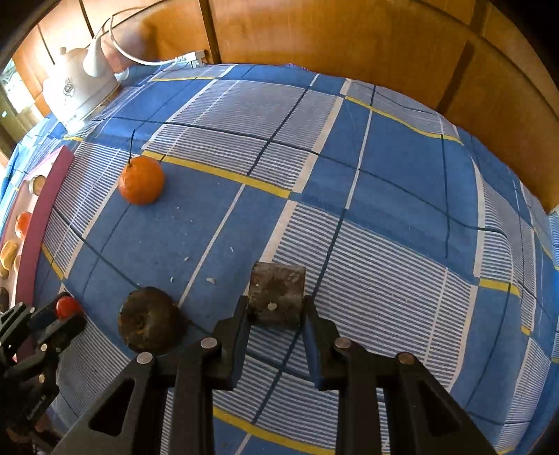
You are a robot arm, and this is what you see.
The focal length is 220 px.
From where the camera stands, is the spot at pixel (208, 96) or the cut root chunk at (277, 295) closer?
That's the cut root chunk at (277, 295).
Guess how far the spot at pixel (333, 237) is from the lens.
0.141 m.
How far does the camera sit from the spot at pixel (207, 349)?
Estimated at 0.072 m.
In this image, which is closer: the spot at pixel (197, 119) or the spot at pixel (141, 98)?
That would be the spot at pixel (197, 119).
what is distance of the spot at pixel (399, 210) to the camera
Estimated at 0.146 m.
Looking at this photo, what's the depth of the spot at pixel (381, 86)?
The depth is 0.213 m.
